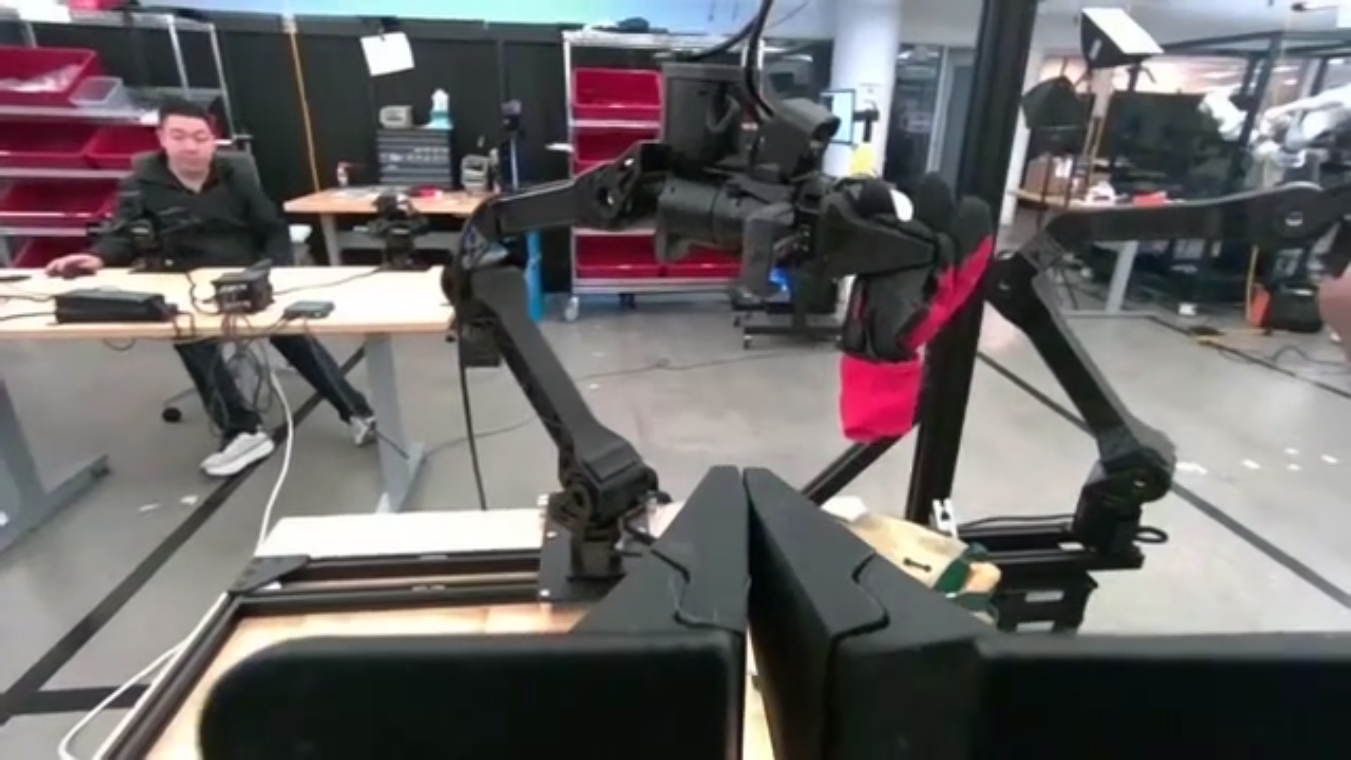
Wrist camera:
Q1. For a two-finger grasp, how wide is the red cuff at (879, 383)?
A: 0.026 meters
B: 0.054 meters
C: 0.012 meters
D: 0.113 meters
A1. B

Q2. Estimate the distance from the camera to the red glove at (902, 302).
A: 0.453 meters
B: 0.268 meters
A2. A

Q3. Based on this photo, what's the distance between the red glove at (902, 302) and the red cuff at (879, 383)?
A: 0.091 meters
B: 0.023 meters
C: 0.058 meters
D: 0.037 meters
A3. C

